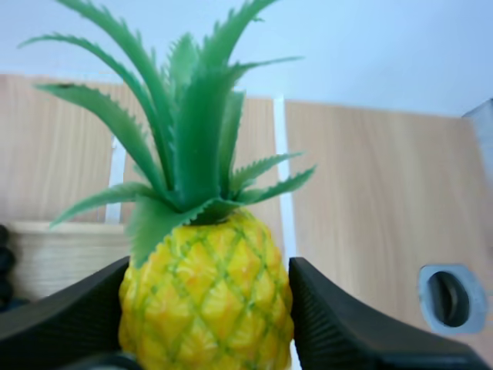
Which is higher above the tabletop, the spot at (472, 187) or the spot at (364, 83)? the spot at (364, 83)
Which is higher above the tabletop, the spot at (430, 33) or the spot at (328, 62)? the spot at (430, 33)
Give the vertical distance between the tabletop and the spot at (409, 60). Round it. approx. 8 cm
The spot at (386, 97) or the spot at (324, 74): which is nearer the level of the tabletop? the spot at (386, 97)
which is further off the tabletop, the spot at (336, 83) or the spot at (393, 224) the spot at (336, 83)
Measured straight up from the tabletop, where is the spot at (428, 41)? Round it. approx. 11 cm
